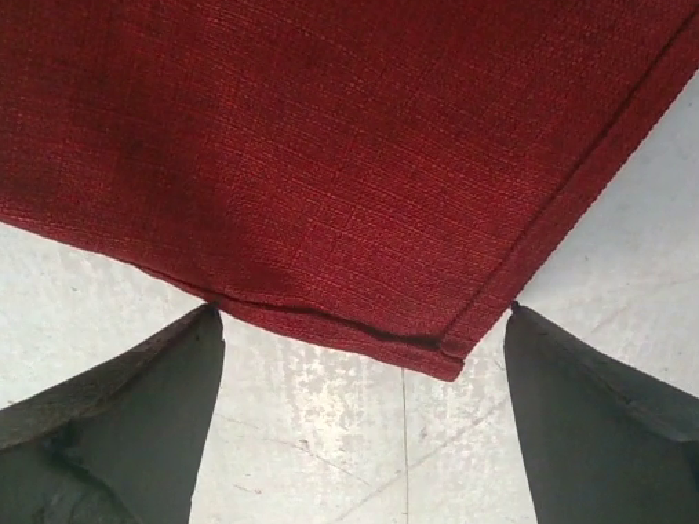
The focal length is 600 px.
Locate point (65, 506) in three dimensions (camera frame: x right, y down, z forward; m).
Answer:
(-0.035, 0.030, 0.074)

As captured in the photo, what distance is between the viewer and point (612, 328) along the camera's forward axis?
16.0 cm

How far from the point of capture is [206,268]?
0.482ft

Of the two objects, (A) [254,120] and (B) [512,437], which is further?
(B) [512,437]

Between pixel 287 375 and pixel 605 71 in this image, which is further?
pixel 287 375

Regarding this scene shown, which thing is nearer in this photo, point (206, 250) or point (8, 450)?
point (8, 450)

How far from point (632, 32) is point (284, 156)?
7.3 centimetres

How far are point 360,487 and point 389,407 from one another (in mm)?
48

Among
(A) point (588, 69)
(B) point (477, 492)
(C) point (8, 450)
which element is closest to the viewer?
(C) point (8, 450)

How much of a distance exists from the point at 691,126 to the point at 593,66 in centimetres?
2.8

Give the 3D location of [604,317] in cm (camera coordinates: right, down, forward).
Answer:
(6.9, 1.5, 15.8)

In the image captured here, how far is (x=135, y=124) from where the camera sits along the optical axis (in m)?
0.123

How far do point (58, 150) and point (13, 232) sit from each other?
3.4cm

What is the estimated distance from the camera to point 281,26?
0.110 metres

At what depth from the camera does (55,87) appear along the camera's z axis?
11.7cm

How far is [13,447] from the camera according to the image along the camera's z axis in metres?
0.068

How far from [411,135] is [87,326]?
104 mm

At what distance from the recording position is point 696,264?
0.145m

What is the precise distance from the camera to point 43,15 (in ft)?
0.357

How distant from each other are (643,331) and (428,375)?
6.1cm

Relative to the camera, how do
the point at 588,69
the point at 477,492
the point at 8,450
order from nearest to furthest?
the point at 8,450 < the point at 588,69 < the point at 477,492

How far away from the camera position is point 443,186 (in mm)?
132

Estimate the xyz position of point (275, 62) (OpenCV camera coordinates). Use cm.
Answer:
(-1.4, -3.9, 11.5)
